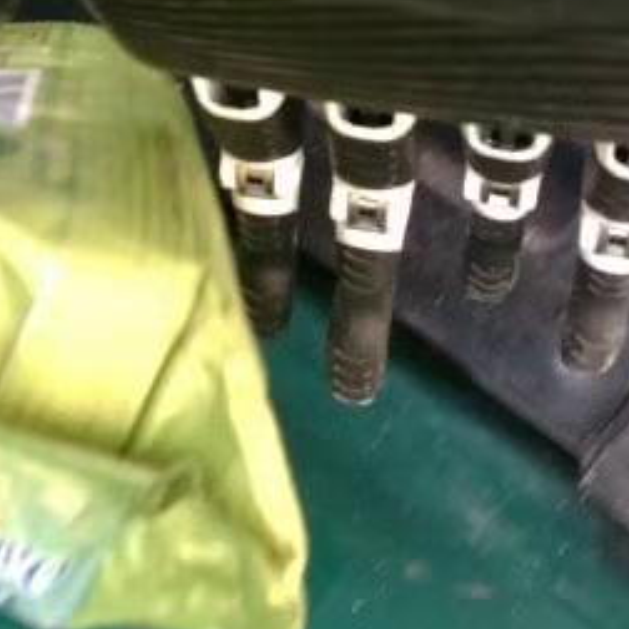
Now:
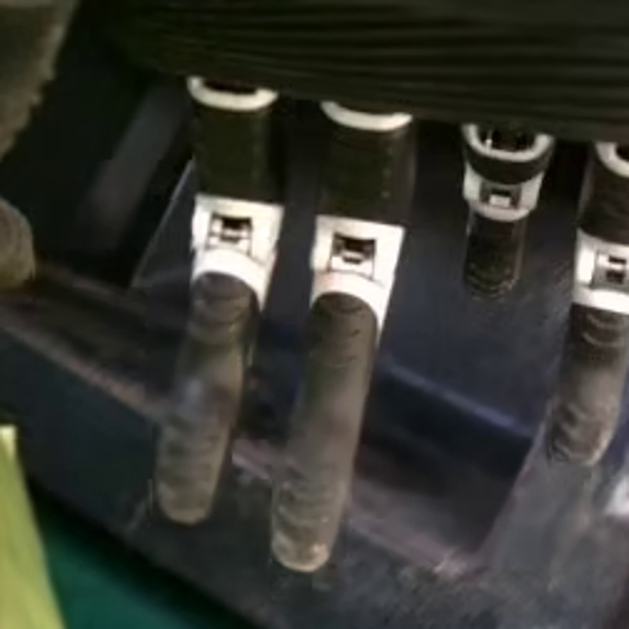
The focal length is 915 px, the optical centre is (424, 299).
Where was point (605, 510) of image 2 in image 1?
out of view
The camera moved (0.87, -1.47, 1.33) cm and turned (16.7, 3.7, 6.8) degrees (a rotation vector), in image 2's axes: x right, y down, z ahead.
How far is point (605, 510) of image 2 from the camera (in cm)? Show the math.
Same point in image 1: out of view, so can't triangulate
Estimated depth ≈ 20.2 cm
